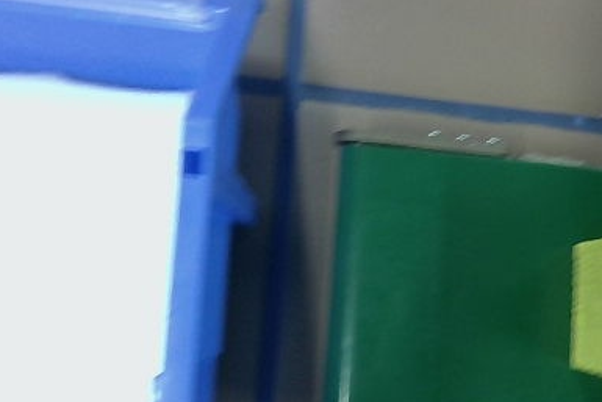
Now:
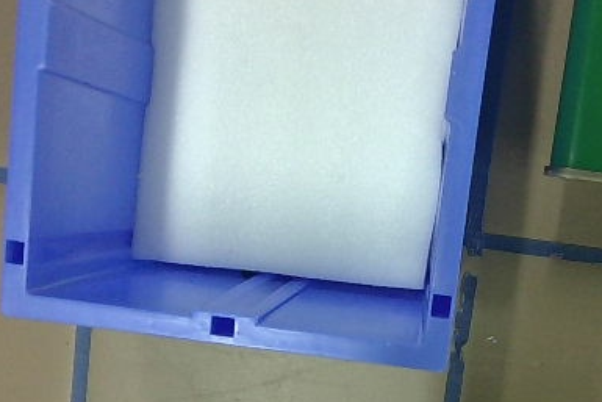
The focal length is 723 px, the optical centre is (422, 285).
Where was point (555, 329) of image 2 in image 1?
out of view
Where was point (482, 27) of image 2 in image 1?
[190, 349]
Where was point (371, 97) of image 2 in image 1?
[120, 373]
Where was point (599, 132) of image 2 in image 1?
out of view
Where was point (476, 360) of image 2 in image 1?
out of view
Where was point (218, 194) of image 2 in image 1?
out of view
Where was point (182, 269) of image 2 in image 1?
out of view
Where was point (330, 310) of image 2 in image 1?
out of view
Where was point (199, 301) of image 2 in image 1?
out of view
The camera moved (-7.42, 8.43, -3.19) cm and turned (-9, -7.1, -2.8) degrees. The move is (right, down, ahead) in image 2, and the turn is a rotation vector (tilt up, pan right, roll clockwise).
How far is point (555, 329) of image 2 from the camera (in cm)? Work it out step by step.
Same point in image 1: out of view, so can't triangulate
Depth by eye ~ 44.8 cm
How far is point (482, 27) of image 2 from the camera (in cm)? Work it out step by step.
Same point in image 1: (190, 349)
Lens distortion: small
Without the rotation = (190, 349) rotated by (9, 7.1, 2.8) degrees = (286, 226)
Shift in y = 226 - 27 = 199 px
Pixels from centre = 226 - 285 = -59 px
Depth = (focal length * move down - pixels from centre * move ahead) / shift = (723 * 8.43 - (-59) * (-3.19)) / 199 = (6094.89 - 188.21) / 199 = 5906.68 / 199 = 29.7 cm
